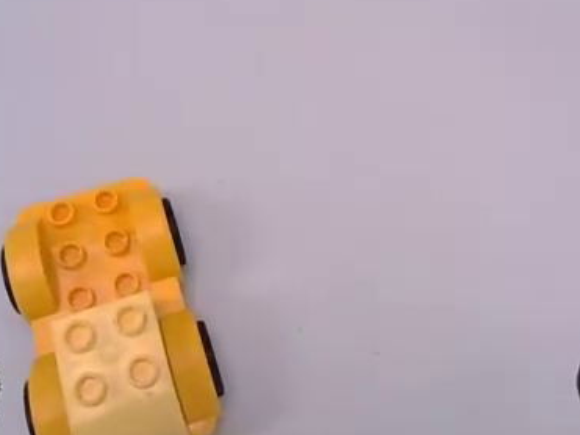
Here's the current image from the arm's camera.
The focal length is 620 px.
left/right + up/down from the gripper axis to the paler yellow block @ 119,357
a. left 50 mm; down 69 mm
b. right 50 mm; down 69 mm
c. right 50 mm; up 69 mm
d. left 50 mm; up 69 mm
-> a
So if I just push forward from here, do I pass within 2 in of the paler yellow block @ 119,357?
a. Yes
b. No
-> b
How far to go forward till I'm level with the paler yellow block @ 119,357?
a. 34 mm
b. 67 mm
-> b
